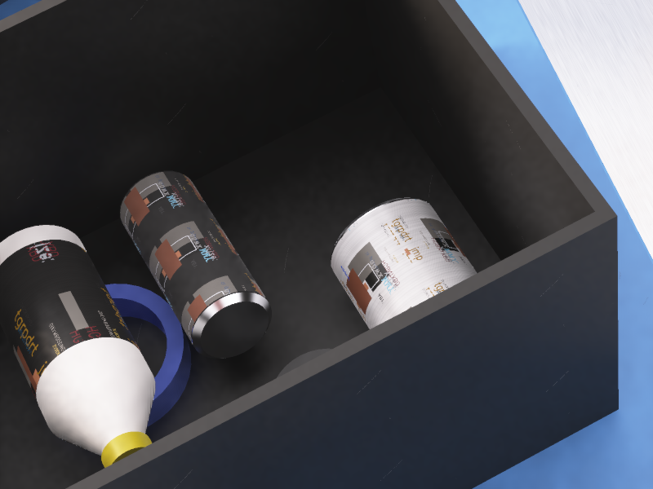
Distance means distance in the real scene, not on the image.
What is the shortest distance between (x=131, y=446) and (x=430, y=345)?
0.635 ft

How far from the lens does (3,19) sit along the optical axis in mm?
1064

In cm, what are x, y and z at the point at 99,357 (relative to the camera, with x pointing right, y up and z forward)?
(-13.0, -6.5, 106.1)

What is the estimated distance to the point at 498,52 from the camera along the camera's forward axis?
1279 millimetres

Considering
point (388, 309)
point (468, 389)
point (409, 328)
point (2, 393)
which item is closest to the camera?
point (409, 328)

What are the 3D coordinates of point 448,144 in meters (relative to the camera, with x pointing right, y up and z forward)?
(0.077, 0.063, 1.169)

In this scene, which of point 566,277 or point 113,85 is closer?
point 566,277

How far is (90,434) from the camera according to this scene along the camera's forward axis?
1.05 metres

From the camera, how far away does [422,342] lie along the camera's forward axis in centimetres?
94.3

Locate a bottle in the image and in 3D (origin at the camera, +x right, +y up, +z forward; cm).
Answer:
(73,344), at (-14.6, -5.8, 106.9)

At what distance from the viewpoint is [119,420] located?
1.05 meters

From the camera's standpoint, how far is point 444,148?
118.5 centimetres

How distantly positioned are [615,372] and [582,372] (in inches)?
1.23

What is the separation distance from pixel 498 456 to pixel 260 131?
0.959ft

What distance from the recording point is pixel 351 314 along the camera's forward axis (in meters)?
1.18

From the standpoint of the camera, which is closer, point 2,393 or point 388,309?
point 388,309

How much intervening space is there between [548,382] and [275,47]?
293 mm

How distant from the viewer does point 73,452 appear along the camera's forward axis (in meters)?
1.16
